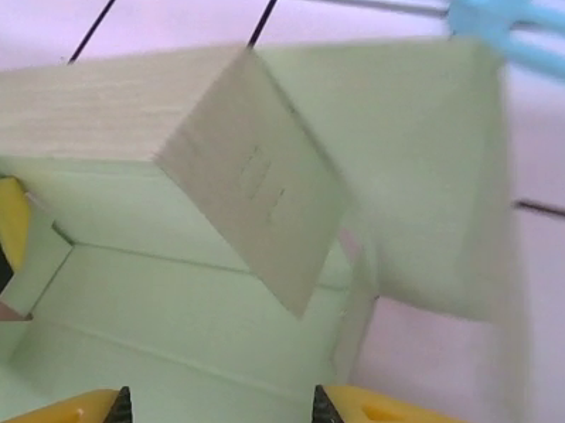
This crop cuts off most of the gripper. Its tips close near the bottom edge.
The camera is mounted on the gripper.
(1) lateral/vertical alignment correction for the paper box at pixel (232, 197)
Roughly is fine. Reply in plain English.
Solution: 0 cm to the right and 3 cm up in the gripper's own frame.
(2) How far ahead along the tool axis is the paper box at pixel (232, 197) from the TCP? Roughly is fine. Tell me briefly.
Solution: About 3 cm.
